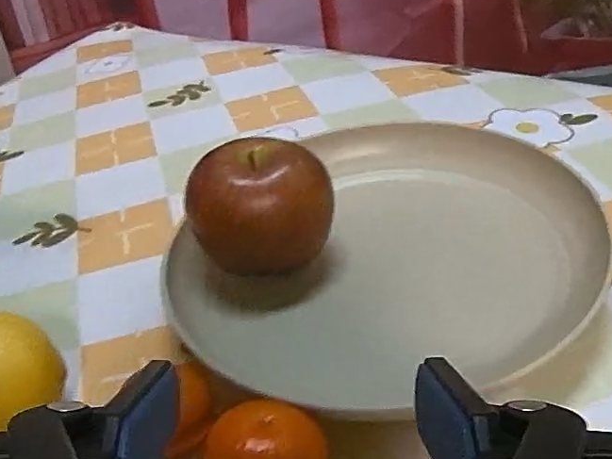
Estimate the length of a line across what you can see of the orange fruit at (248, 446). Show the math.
Real size ≈ 4.0 cm
Endpoints: (205, 441), (328, 455)
Size in pixels = sqrt((328 - 205)^2 + (455 - 441)^2) = 124 px
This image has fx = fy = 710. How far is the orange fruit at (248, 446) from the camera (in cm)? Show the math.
Depth = focal length * real size / size in pixels = 710 * 4.0 / 124 = 22.9 cm
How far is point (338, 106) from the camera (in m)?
0.47
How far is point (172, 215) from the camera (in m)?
0.39
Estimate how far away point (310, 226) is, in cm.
29.8
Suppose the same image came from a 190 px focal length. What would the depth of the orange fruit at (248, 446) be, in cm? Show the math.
Depth = focal length * real size / size in pixels = 190 * 4.0 / 124 = 6.1 cm
